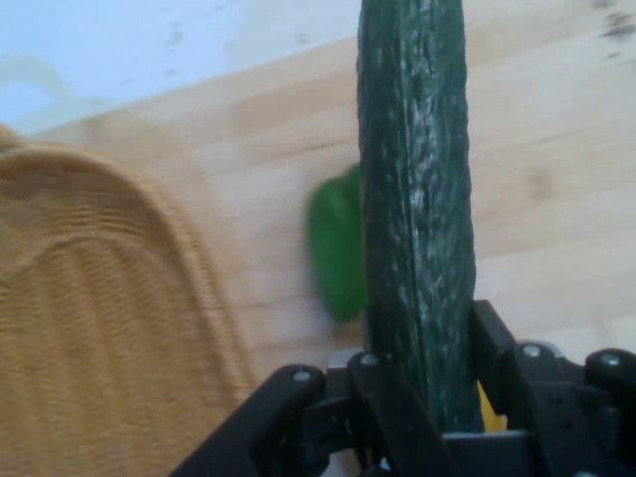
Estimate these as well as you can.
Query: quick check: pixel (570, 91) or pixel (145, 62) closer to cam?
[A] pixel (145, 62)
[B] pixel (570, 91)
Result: B
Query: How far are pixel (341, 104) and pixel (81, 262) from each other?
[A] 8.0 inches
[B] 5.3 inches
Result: A
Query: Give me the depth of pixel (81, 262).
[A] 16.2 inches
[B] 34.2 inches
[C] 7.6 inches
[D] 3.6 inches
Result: A
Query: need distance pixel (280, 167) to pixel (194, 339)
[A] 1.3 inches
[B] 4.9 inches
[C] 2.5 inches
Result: B
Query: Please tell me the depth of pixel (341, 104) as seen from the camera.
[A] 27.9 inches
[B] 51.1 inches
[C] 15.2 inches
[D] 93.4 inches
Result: C
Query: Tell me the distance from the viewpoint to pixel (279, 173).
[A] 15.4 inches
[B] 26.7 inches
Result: A
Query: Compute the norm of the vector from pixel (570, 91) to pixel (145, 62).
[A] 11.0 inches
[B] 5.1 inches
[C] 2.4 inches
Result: A
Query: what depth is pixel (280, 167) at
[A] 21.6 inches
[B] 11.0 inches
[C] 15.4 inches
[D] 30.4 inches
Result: C
